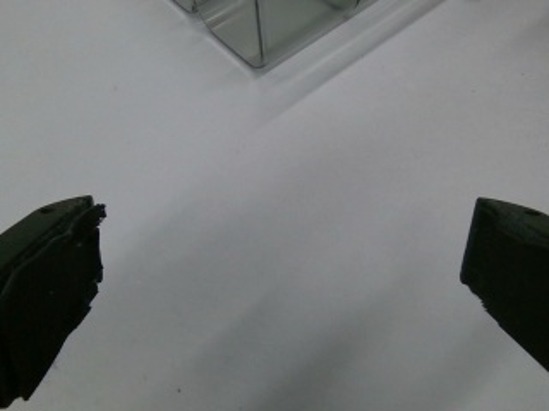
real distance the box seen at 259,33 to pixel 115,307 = 5.2 inches
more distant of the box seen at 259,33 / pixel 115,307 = The box seen at 259,33
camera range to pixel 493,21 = 7.7 inches
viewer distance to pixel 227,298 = 5.5 inches
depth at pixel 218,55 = 7.7 inches
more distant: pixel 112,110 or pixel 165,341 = Pixel 112,110
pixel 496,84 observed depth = 6.9 inches
